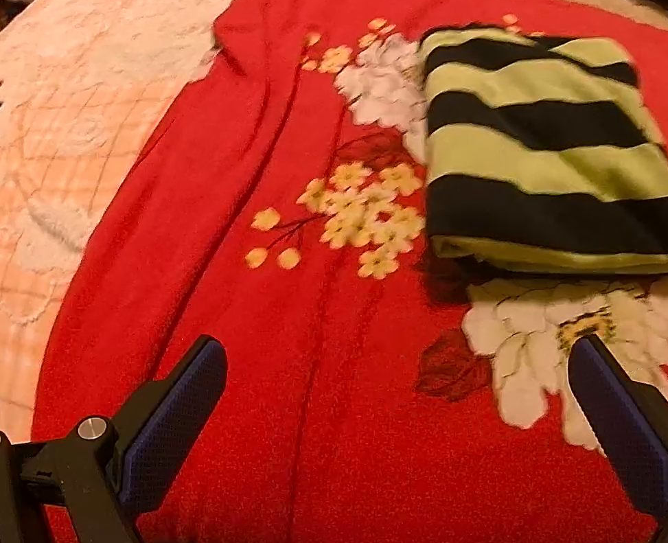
Determine the distance from the folded green-and-black striped garment at (546, 152) to the spot at pixel (392, 329). (Unit: centimetres) Answer in a sentence.
The distance separating the folded green-and-black striped garment at (546, 152) and the spot at pixel (392, 329) is roughly 16.0 cm.

Could you work out the distance between the red flowered blanket at (258, 336) and the spot at pixel (517, 397) (centimetres)? Answer in a sentence.
distance from the red flowered blanket at (258, 336) to the spot at pixel (517, 397) is roughly 15.1 cm

how far away is the folded green-and-black striped garment at (546, 152) from the camera in this shot
(Unit: centimetres) Answer in a sentence.
Judging by eye, the folded green-and-black striped garment at (546, 152) is 25.5 cm from the camera.

Is the red flowered blanket at (258, 336) out past 52 cm from the camera?
no

please estimate depth for the spot at pixel (517, 397)
(Unit: centimetres) Answer in a sentence.
From where the picture was taken, the spot at pixel (517, 397) is about 21.6 cm away.

What is the distance between the camera and the spot at pixel (351, 347) (centimetres)? Answer in a sentence.
The z-distance from the camera to the spot at pixel (351, 347) is 23.8 cm.

Given the spot at pixel (114, 372) and the spot at pixel (163, 38), return the one farther from the camera. Answer in a sentence.
Checking the spot at pixel (114, 372) against the spot at pixel (163, 38), the farther from the camera turns out to be the spot at pixel (163, 38).

